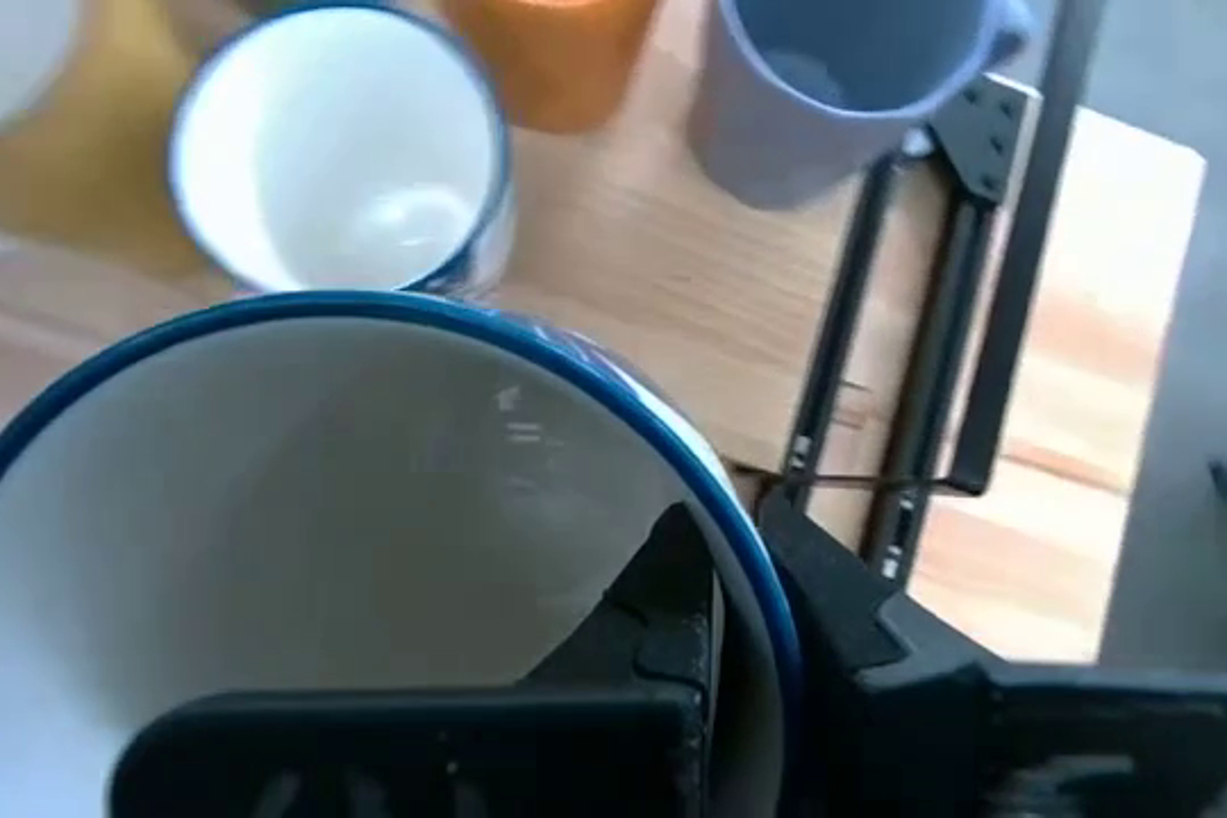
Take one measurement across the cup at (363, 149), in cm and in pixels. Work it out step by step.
Real size ≈ 8.4 cm
Edges: (171, 149), (507, 149)
Size in pixels = 507 - 171 = 336 px
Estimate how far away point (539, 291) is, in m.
0.302
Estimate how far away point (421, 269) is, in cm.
29.3
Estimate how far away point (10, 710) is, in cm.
9.1
